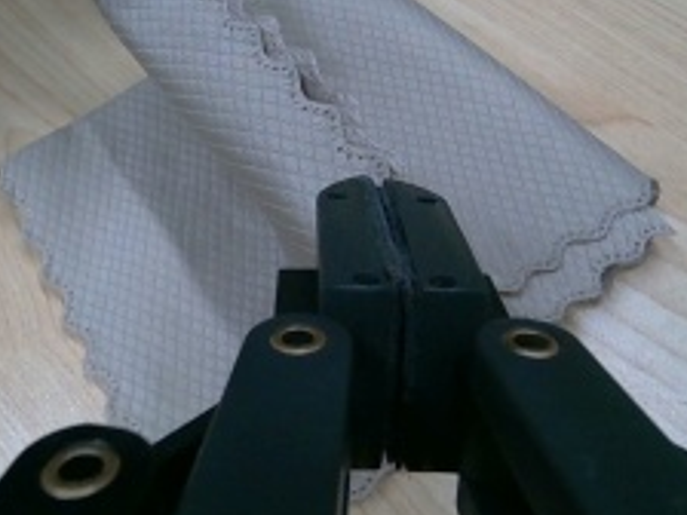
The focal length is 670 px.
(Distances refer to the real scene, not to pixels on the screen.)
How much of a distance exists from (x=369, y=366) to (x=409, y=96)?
109 mm

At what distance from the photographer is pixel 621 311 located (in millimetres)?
152

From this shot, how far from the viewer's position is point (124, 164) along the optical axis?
18.2cm

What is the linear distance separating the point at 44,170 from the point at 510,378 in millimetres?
156

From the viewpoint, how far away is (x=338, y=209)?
92mm

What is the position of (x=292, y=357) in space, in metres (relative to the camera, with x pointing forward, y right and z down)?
(0.068, -0.005, 0.010)

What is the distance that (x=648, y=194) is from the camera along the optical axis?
159mm

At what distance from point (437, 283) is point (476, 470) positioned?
21 millimetres

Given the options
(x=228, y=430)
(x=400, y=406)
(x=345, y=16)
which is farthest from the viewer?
(x=345, y=16)

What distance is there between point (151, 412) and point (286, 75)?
0.077 m

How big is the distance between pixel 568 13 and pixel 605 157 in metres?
0.063

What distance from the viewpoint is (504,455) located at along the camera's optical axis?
0.228ft

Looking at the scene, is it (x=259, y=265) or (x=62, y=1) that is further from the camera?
(x=62, y=1)

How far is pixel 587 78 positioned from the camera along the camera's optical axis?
18.6 cm

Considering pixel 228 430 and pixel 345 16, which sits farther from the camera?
pixel 345 16

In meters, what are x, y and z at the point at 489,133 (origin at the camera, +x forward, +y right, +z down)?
(0.163, 0.036, -0.031)

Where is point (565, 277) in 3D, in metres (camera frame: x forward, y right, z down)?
(0.145, 0.048, 0.004)

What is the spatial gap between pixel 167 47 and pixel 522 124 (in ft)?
0.283

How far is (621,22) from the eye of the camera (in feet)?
0.641

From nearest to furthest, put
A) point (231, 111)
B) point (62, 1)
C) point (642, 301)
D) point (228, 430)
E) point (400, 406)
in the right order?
point (228, 430)
point (400, 406)
point (231, 111)
point (642, 301)
point (62, 1)

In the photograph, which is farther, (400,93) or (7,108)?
(7,108)

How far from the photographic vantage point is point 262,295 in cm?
16.1

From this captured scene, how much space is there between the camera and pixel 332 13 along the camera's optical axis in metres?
0.189
